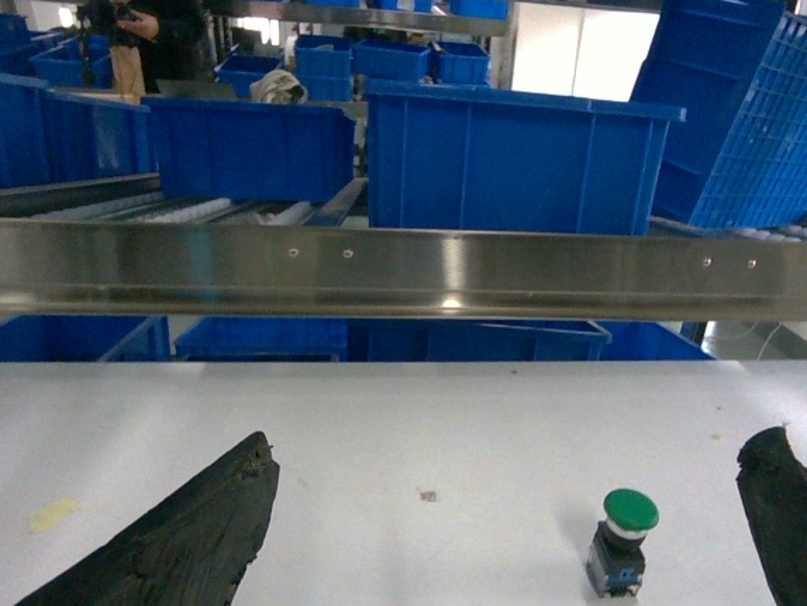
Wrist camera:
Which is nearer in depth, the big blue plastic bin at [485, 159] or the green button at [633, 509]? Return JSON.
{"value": "green button"}
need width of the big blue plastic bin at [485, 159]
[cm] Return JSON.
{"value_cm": 13.9}
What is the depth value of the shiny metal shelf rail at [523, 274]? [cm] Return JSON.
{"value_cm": 61.2}
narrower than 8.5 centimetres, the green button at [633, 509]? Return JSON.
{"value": true}
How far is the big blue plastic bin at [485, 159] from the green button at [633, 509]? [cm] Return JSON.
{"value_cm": 37.5}
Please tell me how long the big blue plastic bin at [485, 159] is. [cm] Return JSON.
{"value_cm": 31.1}
